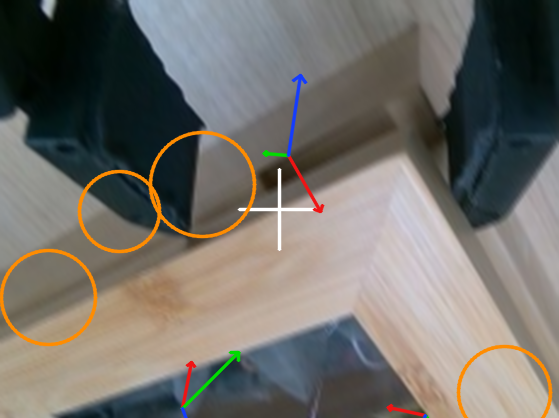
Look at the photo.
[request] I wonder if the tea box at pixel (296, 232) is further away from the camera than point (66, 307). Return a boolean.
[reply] False
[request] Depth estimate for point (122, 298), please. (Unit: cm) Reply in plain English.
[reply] It's about 10.1 centimeters away.
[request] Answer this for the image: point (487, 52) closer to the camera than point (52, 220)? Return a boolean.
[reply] True
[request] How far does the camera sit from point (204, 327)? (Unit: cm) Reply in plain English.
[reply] 9.9 centimeters or so.
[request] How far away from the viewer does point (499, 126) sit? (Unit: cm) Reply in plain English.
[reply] 6.4 centimeters or so.
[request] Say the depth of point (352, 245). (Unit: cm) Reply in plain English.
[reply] Point (352, 245) sits about 8.3 centimeters away.
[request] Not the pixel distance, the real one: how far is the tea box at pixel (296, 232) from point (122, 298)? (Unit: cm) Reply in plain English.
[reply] About 3.7 centimeters.
